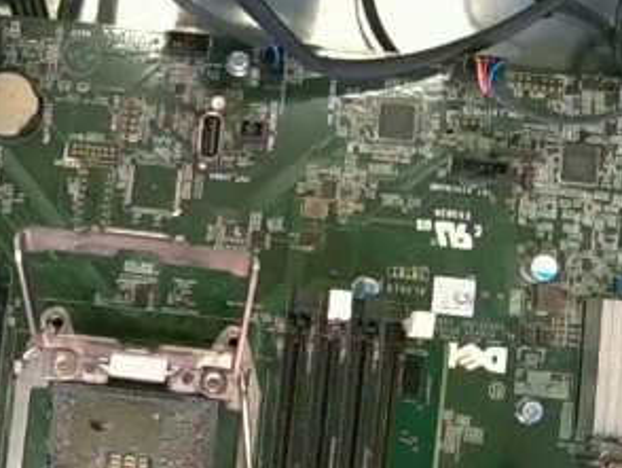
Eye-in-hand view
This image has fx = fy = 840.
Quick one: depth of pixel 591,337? I'd estimate 26.8 cm.
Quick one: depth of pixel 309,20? I'd estimate 28.6 cm.
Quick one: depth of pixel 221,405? I'd estimate 25.4 cm.
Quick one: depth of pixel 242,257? I'd estimate 26.2 cm.
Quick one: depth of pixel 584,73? I'd estimate 29.2 cm.
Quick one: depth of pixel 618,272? I'd estimate 27.6 cm.
